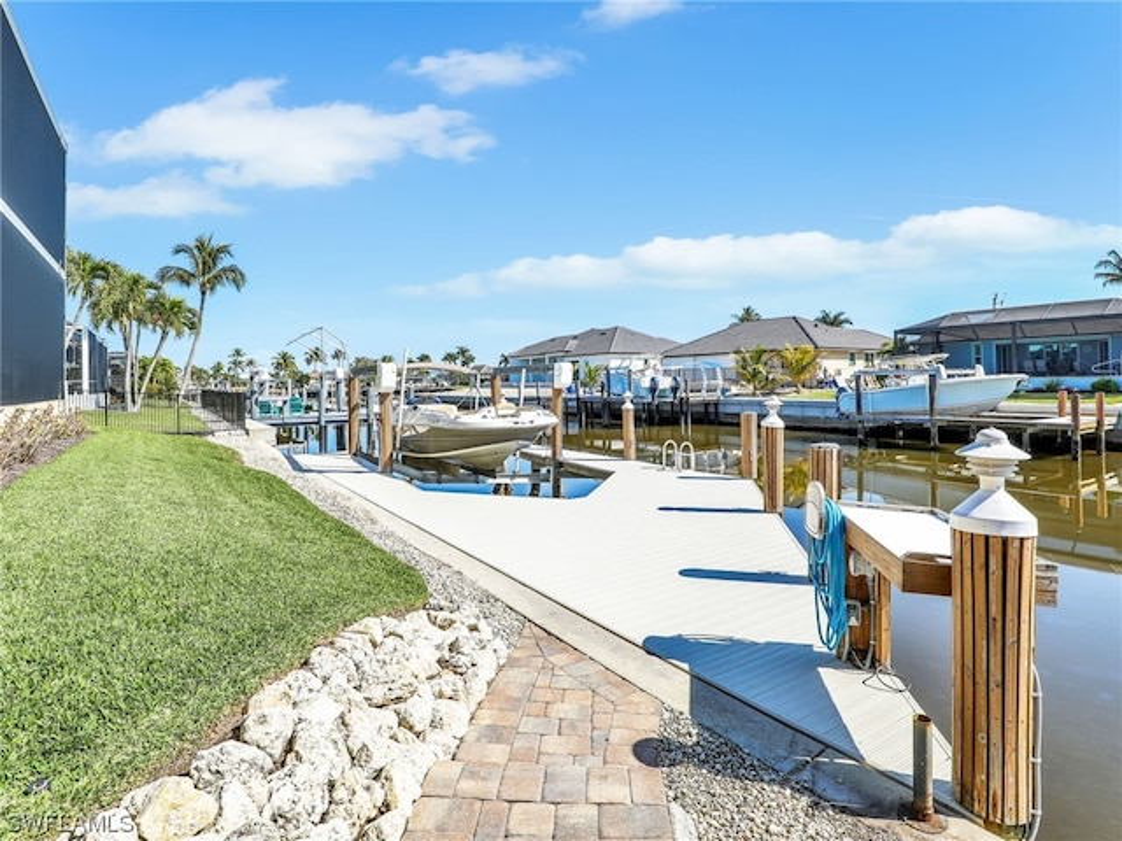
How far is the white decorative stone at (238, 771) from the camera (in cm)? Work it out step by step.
Edge pixels: (190, 767), (269, 792)
Actual span ~ 33.0 cm
Span in the image = sqrt((269 - 190)**2 + (792 - 767)**2) = 83 px
Focal length ~ 680 px
Depth = focal length * actual span / span in the image = 680 * 33.0 / 83 = 270.4 cm
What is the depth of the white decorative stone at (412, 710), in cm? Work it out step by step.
Edge pixels: (400, 724), (434, 698)
Actual span ~ 21.4 cm
Span in the image = sqrt((434 - 400)**2 + (724 - 698)**2) = 43 px
Depth = focal length * actual span / span in the image = 680 * 21.4 / 43 = 338.4 cm
